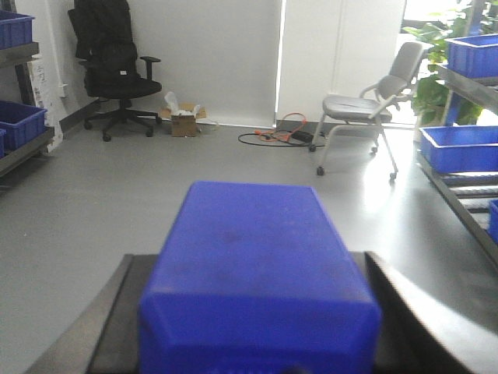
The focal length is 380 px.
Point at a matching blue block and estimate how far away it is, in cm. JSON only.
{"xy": [253, 258], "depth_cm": 8.3}
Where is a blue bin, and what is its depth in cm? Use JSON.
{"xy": [461, 149], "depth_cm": 187.7}
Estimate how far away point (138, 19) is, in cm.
305.1
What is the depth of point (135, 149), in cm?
282.2
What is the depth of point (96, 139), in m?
2.946
